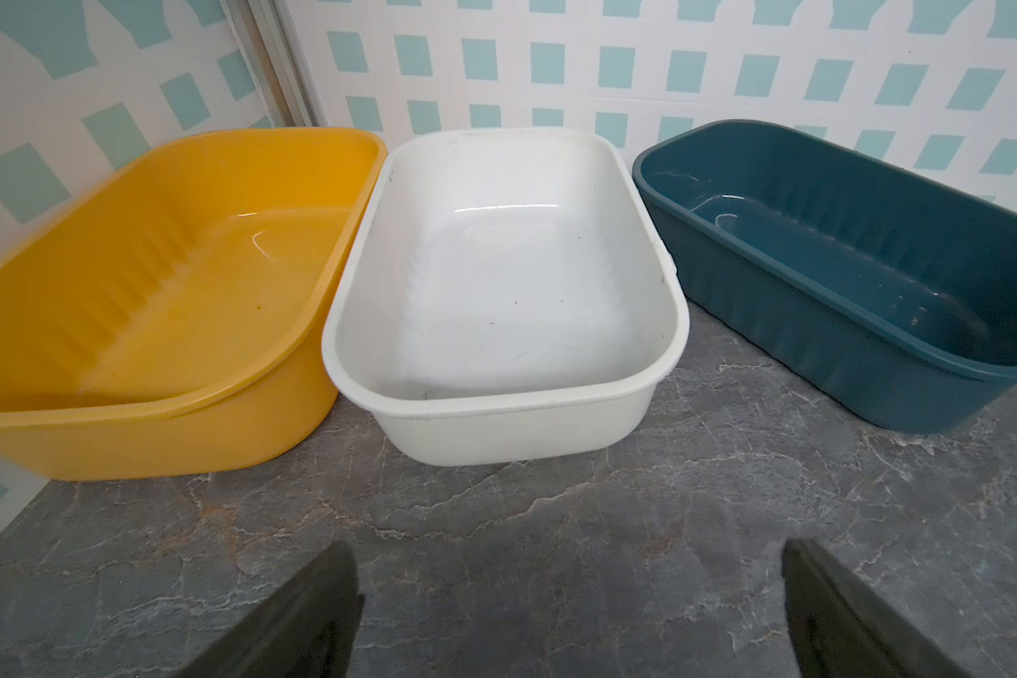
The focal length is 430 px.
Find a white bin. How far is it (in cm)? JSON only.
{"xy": [504, 332], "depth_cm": 27.7}
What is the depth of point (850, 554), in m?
0.191
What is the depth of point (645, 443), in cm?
22.6
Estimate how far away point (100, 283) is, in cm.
25.1
